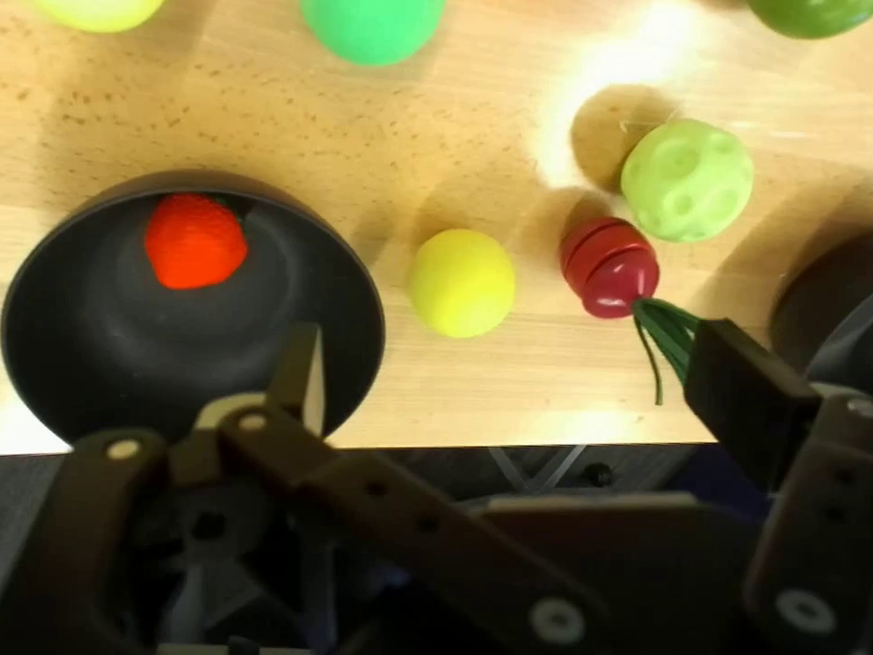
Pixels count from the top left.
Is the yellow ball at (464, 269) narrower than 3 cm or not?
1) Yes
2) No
2
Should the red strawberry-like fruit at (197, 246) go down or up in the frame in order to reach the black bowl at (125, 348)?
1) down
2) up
1
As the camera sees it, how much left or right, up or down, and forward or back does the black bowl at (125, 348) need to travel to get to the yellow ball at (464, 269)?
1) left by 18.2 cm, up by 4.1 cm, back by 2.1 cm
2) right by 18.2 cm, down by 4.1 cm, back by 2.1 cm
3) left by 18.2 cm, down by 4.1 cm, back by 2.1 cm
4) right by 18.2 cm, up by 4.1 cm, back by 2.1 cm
4
